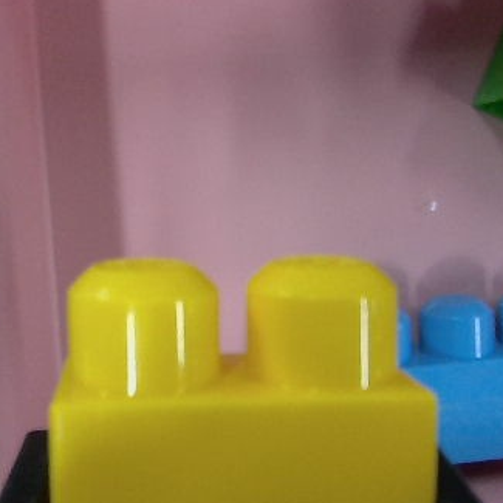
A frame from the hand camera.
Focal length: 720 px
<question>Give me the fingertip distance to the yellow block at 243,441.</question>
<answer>3.7cm</answer>
